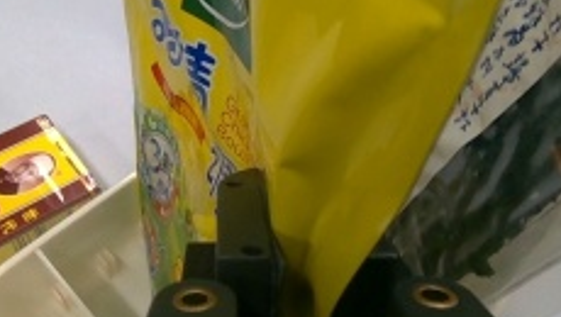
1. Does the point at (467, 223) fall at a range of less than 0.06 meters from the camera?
no
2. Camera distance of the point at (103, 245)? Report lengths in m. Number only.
0.235
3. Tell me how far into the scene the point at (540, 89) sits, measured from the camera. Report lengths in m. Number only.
0.134
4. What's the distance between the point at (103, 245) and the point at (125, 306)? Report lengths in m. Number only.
0.031
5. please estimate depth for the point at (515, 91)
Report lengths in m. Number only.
0.140
